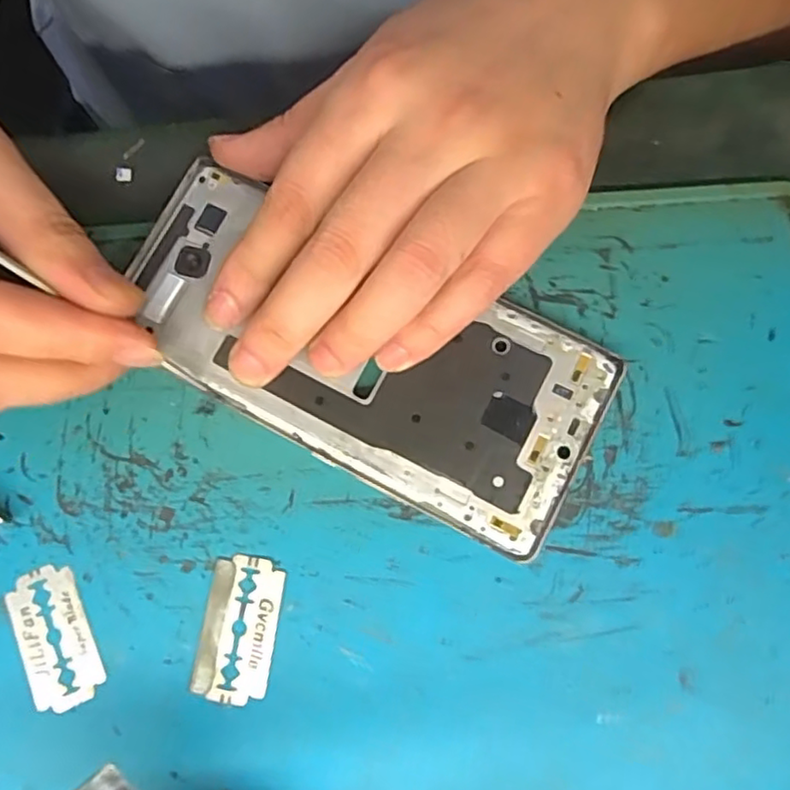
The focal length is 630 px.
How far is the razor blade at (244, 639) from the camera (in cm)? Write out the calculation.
Edge pixels: (254, 556), (224, 705)
True span ≈ 4.6 cm
Span in the image = √((254 − 224)² + (705 − 556)²) = 152 px
Distance = focal length × true span ÷ span in the image = 630 × 4.6 ÷ 152 = 19.1 cm
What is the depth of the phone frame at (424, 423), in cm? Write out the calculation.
Edge pixels: (139, 248), (577, 467)
True span ≈ 15.9 cm
Span in the image = √((577 − 139)² + (467 − 248)²) = 490 px
Distance = focal length × true span ÷ span in the image = 630 × 15.9 ÷ 490 = 20.4 cm
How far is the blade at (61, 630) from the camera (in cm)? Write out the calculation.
Edge pixels: (30, 571), (76, 707)
True span ≈ 4.4 cm
Span in the image = √((76 − 30)² + (707 − 571)²) = 144 px
Distance = focal length × true span ÷ span in the image = 630 × 4.4 ÷ 144 = 19.2 cm
